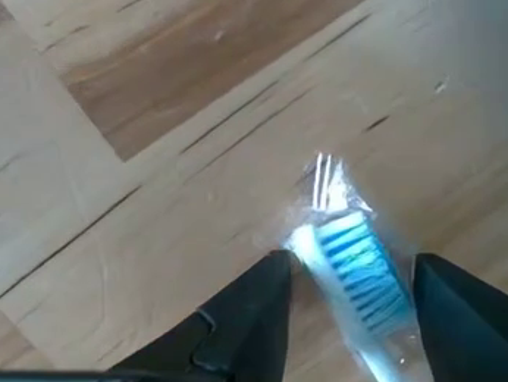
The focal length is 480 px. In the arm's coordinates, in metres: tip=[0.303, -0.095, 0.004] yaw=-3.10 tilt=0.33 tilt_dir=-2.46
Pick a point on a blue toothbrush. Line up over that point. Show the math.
Blue toothbrush: at (357, 279)
Where the gripper would land: (349, 278)
Gap right in the image ≈ 0.000 m
Gap up in the image ≈ 0.000 m
Image right, in the arm's axes = (cos(yaw), sin(yaw)) = (cos(-3.10), sin(-3.10)) = (-0.999, -0.042)
Image up, in the arm's axes = (-sin(yaw), cos(yaw)) = (0.042, -0.999)
Move = gap right × image right + gap up × image up = 0.000 × (-0.999, -0.042) + 0.000 × (0.042, -0.999) = (0.000, 0.000) m
Target = tip + move = (0.303, -0.095) + (0.000, 0.000) = (0.303, -0.095) m
Length of the move = √(0.000² + 0.000²) = 0.000 m
Lined up before moving (within 0.02 m)? 0.000 < 0.02, so yes
